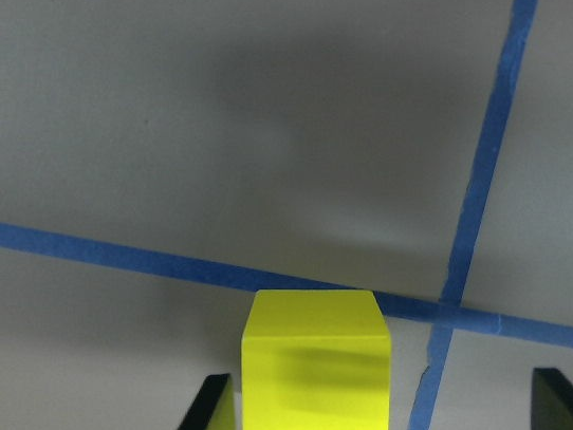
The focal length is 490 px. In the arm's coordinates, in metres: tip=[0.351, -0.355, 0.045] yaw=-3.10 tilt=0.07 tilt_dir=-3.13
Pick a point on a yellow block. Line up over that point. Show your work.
Yellow block: at (315, 374)
Going straight down, the gripper lands at: (378, 381)
Gap right in the picture ~ -0.021 m
Gap up in the picture ~ 0.004 m
Picture right, in the arm's axes = (cos(yaw), sin(yaw)) = (cos(-3.10), sin(-3.10)) = (-0.999, -0.042)
Picture up, in the arm's axes = (-sin(yaw), cos(yaw)) = (0.042, -0.999)
Move = gap right * picture right + gap up * picture up = -0.021 * (-0.999, -0.042) + 0.004 * (0.042, -0.999) = (0.021, -0.003) m
Goal = tip + move = (0.351, -0.355) + (0.021, -0.003) = (0.372, -0.358) m
Length of the move = sqrt(0.021**2 + (-0.003)**2) = 0.021 m
Lined up already (within 0.02 m)? 0.021 >= 0.02, so no
